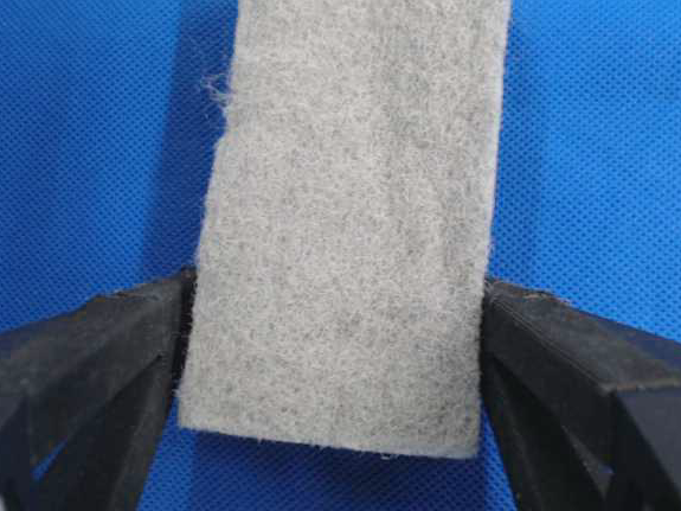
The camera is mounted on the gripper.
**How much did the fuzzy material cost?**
I can't tell its price from the photo.

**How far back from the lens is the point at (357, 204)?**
13.8 cm.

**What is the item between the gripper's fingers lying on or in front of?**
The grey fuzzy piece of material is against a blue textured surface.

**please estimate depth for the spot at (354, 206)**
13.8 cm.

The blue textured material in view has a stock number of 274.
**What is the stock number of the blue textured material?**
It is 274.

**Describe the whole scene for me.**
A piece of grey, fuzzy, felt-like material sits between two dark gripper fingers that reach in from the left and right. Behind it is a blue surface with a fine dotted texture. Some loose fibres stick out from the edge of the grey material.

